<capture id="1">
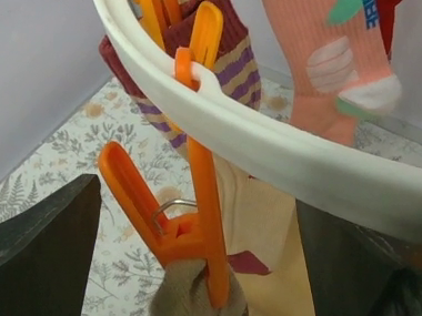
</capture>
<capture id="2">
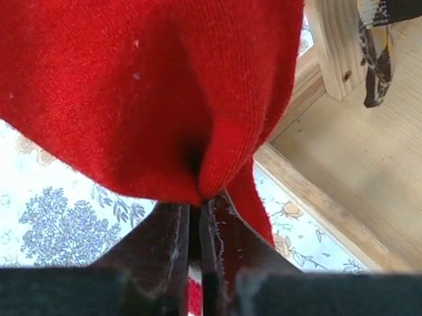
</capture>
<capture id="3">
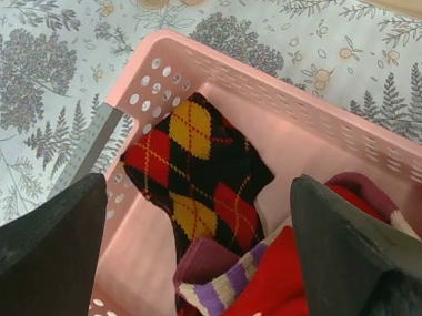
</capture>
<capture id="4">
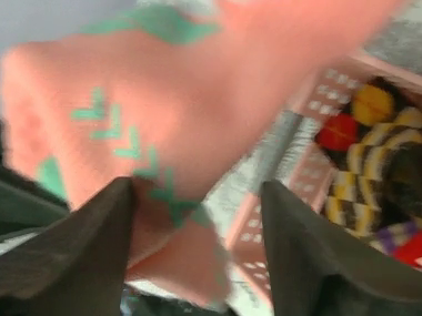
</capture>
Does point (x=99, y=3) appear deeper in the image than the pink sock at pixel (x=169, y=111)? yes
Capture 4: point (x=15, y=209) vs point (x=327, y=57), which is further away It would be point (x=15, y=209).
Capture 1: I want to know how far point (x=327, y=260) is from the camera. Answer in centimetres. Roughly 11.6 centimeters.
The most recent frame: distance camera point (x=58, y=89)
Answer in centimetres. About 15.3 centimeters.
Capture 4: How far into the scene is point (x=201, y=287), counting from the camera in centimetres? It's about 17.6 centimeters away.
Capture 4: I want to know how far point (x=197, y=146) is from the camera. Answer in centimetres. Point (x=197, y=146) sits about 14.1 centimeters away.
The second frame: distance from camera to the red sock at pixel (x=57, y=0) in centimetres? Looks like 7.7 centimeters.
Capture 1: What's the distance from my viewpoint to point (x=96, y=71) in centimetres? Around 83.4 centimeters.
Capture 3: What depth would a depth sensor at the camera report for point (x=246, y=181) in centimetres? Point (x=246, y=181) sits about 34.7 centimeters away.
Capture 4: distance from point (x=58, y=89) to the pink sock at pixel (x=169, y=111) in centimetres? About 4.0 centimeters, straight-line.
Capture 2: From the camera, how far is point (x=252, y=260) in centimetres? I'd estimate 8.3 centimeters.
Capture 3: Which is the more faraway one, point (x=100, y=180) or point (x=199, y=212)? Probably point (x=199, y=212).
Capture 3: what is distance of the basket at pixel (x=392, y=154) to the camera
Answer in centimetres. Maybe 27.8 centimeters.
